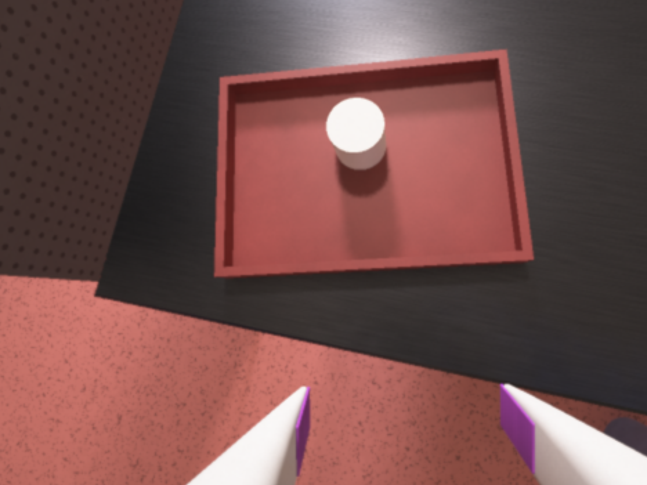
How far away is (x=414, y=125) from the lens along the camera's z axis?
0.202 meters

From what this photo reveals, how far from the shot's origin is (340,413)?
90.1 cm

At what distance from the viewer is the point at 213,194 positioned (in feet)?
0.724

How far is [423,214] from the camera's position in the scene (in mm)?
195

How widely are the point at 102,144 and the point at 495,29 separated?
35.5 cm

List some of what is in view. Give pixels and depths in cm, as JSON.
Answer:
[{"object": "tray", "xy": [382, 206], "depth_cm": 19.9}, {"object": "cap", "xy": [357, 133], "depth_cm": 18.1}]

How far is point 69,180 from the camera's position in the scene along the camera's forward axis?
372 millimetres

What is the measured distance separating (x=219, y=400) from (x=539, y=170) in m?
0.922

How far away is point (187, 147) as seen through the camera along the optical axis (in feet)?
0.747

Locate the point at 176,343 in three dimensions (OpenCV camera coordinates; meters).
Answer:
(-0.335, 0.232, 0.996)

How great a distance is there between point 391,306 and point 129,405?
3.243 feet

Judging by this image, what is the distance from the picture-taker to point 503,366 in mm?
181

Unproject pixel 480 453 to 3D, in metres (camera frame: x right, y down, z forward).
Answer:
(0.326, 0.434, 0.835)

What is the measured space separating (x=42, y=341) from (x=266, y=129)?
1099mm

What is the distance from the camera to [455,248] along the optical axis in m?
0.189
